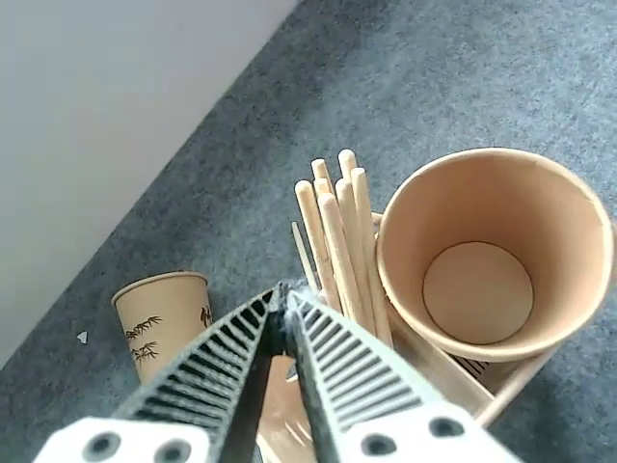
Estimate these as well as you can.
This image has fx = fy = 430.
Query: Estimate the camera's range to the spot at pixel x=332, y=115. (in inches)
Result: 16.4 inches
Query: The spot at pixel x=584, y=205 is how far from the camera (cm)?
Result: 14.7 centimeters
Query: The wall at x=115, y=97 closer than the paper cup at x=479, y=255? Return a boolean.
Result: false
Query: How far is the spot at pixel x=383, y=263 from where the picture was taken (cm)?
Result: 16.6 centimeters
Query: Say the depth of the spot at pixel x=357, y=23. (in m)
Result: 0.455 meters
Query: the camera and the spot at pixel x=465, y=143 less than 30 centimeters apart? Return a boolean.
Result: false
